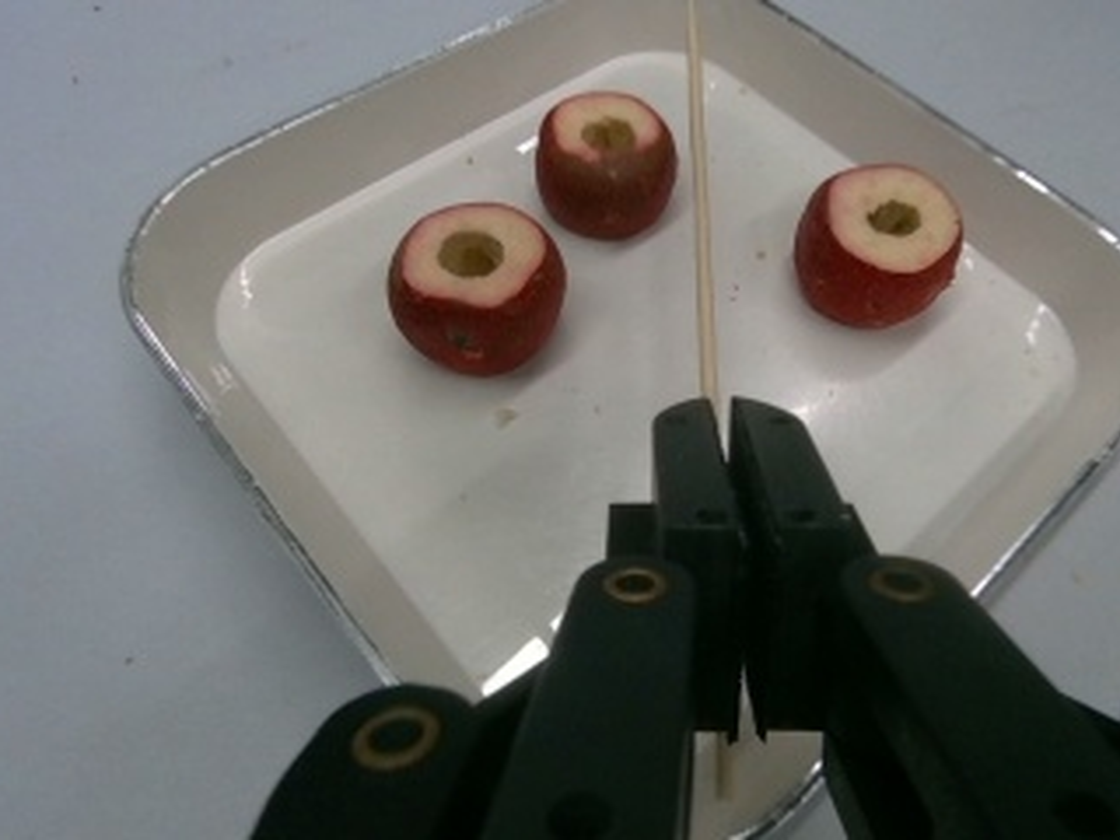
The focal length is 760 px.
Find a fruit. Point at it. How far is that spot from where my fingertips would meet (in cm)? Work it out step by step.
Where the fingertips would meet: at (706, 470), depth ≈ 11.4 cm
Fruit: at (477, 274), depth ≈ 13.9 cm
Ahead = object depth - fingertip depth = 13.9 - 11.4 = 2.5 cm
Right of the fingertips ≈ -3.9 cm
Down from the fingertips ≈ -3.4 cm
Straight-line distance = √(ahead² + right² + down²) = √(2.5² + (-3.9)² + (-3.4)²) = 5.7 cm
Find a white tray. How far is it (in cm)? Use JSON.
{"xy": [435, 481], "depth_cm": 13.2}
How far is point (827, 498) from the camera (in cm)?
7.9
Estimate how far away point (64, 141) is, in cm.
17.1
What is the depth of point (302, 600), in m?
0.124
